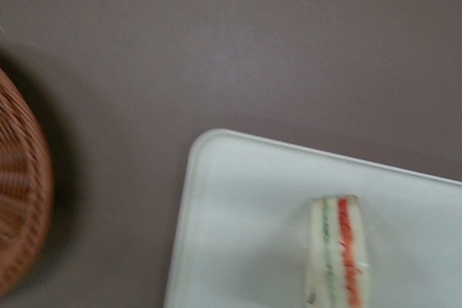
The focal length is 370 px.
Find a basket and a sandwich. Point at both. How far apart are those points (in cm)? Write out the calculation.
Basket: pixel (7, 209), depth: about 39.1 cm
Sandwich: pixel (335, 268), depth: about 35.0 cm
Gap across the image: about 34.5 cm
Depth gap = 39.1 - 35.0 = 4.1 cm
Distance = sqrt(gap across the image^2 + depth gap^2) = sqrt(34.5^2 + 4.1^2) = 34.7 cm
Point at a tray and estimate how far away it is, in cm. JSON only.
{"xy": [232, 238], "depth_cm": 40.9}
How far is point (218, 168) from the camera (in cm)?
39.4
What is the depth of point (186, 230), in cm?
40.7
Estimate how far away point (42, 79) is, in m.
0.377
